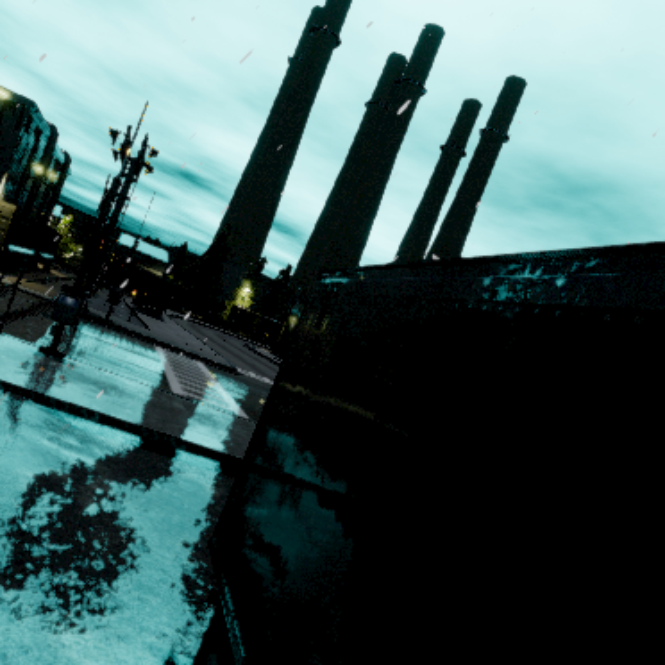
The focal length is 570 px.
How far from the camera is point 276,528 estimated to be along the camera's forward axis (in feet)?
12.9

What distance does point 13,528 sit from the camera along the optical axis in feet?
20.2

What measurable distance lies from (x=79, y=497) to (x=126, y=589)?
2171mm

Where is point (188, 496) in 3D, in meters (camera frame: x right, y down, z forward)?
(-2.65, 2.97, 9.94)

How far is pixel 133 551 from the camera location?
23.0 ft

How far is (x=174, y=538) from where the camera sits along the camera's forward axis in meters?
7.91

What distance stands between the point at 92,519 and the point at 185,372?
58.1 feet

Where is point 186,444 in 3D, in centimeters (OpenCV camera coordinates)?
(-320, 242, 1191)

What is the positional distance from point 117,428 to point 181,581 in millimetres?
5395

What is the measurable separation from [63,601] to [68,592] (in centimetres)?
19

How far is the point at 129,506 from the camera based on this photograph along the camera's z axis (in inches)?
329

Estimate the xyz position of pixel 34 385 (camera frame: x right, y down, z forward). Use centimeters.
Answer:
(-620, 109, 1114)

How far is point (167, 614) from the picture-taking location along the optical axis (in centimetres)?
594

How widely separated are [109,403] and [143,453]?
175cm

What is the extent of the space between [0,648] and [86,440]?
21.3ft

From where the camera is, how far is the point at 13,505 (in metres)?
6.61

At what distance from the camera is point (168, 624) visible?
5757mm

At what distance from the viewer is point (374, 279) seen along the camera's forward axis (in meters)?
4.05
